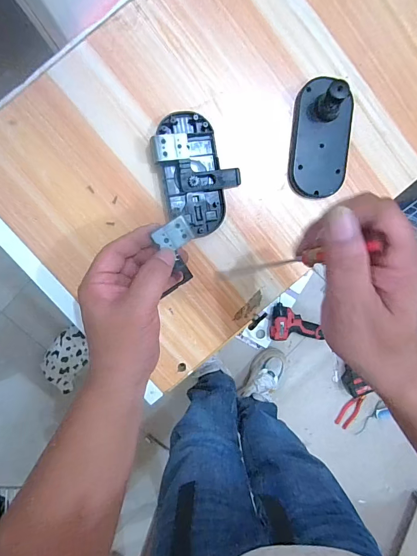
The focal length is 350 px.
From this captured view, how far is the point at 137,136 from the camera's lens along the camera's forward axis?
37.7cm

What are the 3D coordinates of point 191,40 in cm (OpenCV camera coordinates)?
(-1.8, -25.3, 37.0)

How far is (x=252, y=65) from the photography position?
37.7cm

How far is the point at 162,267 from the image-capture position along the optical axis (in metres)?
0.301

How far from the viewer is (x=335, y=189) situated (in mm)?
394

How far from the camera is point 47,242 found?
0.383 m

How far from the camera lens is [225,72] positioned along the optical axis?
37.6cm

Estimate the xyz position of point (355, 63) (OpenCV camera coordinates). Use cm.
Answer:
(16.4, -24.0, 38.6)

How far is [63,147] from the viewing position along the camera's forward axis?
0.373 meters

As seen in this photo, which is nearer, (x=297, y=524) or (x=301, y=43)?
(x=301, y=43)

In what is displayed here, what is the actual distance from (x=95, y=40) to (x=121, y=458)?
0.407 meters

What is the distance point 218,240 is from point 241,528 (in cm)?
45.3

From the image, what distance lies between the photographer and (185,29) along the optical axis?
36.7cm

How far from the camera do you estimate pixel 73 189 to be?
37.9 cm

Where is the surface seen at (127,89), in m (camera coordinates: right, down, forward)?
(-0.085, -0.200, 0.369)

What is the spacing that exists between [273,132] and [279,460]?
67.9 centimetres

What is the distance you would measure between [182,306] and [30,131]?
246mm

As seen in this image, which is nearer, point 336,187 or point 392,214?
point 392,214

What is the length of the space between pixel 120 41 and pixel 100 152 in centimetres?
11.4

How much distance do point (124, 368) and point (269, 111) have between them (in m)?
0.310

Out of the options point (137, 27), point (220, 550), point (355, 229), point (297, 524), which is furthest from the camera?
point (297, 524)

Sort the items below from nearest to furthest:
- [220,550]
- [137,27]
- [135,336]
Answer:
[135,336]
[137,27]
[220,550]

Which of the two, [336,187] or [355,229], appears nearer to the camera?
[355,229]
